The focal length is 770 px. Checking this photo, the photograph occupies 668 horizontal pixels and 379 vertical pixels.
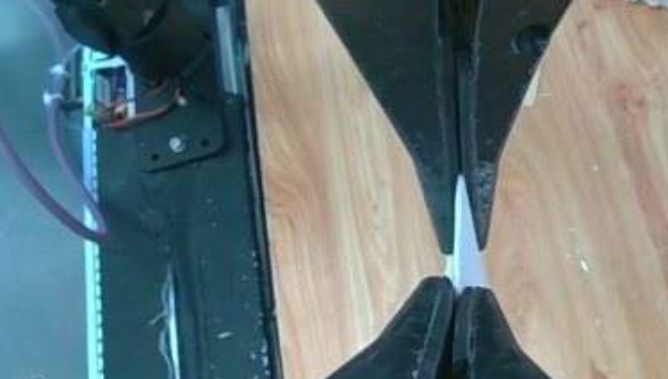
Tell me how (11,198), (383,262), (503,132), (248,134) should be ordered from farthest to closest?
1. (11,198)
2. (248,134)
3. (383,262)
4. (503,132)

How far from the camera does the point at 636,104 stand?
0.509 m

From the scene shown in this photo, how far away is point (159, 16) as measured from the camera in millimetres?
581

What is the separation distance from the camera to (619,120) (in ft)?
1.671

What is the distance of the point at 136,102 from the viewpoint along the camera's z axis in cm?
64.4

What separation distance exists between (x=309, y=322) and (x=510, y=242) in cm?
14.7

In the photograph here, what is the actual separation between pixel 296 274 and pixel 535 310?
169mm

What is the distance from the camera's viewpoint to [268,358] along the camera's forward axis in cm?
53.2

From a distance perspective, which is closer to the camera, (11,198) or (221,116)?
(221,116)

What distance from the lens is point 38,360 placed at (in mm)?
587

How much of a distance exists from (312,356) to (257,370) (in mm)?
39

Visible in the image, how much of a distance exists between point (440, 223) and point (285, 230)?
1.254 feet

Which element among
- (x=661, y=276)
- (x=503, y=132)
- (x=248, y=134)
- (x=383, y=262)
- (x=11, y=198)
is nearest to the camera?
(x=503, y=132)

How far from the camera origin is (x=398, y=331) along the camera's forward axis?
11.5 cm

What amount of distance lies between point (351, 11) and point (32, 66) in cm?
62.9

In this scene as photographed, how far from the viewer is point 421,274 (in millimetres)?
516

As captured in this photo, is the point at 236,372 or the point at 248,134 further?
the point at 248,134

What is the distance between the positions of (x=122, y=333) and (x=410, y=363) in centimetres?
50.0

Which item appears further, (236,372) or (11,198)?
(11,198)

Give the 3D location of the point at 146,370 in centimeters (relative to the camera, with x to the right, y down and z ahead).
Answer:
(-12.4, 12.5, 55.3)

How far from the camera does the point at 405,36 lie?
0.457ft

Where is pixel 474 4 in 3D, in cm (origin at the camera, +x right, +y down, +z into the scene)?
(2.5, -3.3, 13.4)

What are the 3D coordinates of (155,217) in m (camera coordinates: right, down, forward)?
(-0.127, 0.022, 0.600)
